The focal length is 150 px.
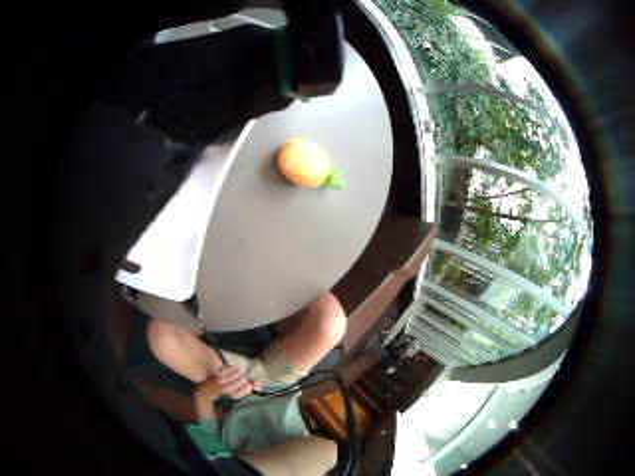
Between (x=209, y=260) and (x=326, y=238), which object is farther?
(x=326, y=238)

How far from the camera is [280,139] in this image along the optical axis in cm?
27.1

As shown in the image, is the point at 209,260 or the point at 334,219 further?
the point at 334,219

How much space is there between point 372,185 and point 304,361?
62.4 centimetres

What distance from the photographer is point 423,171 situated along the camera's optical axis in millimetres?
824

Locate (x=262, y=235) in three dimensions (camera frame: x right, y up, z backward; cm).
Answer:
(-13.1, -1.3, -31.8)

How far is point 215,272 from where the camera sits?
0.27m

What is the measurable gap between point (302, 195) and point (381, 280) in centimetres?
69.1

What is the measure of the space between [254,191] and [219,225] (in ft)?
0.32

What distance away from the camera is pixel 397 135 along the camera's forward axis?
82.3cm

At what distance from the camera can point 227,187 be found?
9.69 inches

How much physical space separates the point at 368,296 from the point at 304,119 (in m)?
0.81

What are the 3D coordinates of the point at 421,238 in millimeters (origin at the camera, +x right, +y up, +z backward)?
(663, -65, -886)

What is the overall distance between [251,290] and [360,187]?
0.42m

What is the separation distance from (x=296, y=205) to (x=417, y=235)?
927mm

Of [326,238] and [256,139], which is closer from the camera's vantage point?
[256,139]

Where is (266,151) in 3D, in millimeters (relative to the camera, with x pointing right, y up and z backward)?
(-110, 154, -265)

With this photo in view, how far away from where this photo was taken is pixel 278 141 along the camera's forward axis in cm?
27.1

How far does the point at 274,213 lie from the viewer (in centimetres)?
32.0

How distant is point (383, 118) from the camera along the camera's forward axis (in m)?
0.39

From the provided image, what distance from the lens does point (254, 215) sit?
295 millimetres
